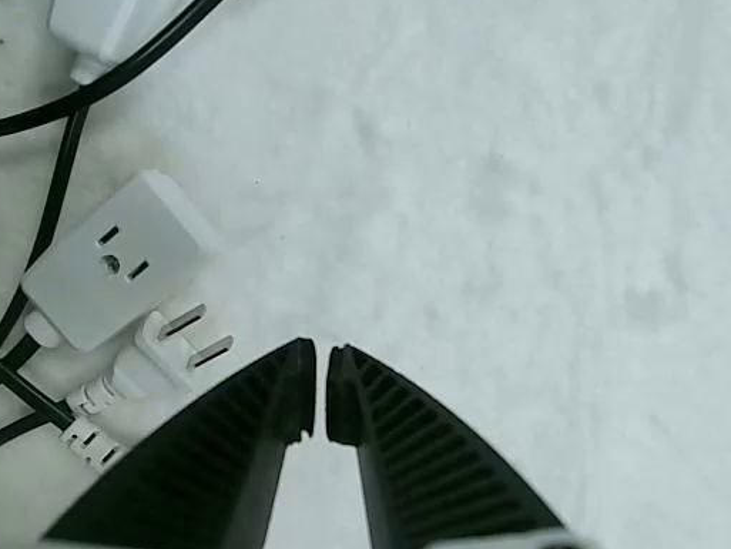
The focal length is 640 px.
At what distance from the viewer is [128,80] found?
0.572 ft

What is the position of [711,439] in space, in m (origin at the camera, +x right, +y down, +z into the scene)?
(0.108, 0.052, 0.203)

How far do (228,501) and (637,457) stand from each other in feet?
0.515

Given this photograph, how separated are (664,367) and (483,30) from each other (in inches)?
4.60

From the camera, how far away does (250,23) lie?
19.0 cm

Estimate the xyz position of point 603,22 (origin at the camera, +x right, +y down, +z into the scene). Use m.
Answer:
(0.071, -0.075, 0.195)

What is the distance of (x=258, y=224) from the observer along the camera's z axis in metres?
0.193

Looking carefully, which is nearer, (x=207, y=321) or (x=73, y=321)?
(x=73, y=321)

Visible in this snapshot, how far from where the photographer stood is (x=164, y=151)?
0.626ft

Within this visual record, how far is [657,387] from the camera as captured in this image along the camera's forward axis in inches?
7.93

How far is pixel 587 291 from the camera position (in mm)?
199

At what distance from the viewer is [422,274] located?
196 mm

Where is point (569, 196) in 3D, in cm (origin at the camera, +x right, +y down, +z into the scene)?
(6.2, -2.4, 19.7)

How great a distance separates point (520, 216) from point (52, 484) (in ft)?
0.540

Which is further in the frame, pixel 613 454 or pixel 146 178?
pixel 613 454

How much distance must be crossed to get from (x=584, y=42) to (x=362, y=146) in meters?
0.073

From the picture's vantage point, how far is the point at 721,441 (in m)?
0.203

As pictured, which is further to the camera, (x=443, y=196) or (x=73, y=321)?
(x=443, y=196)

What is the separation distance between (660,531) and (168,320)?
0.167 metres

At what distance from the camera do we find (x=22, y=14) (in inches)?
7.32

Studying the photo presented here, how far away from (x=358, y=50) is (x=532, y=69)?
5.2 centimetres
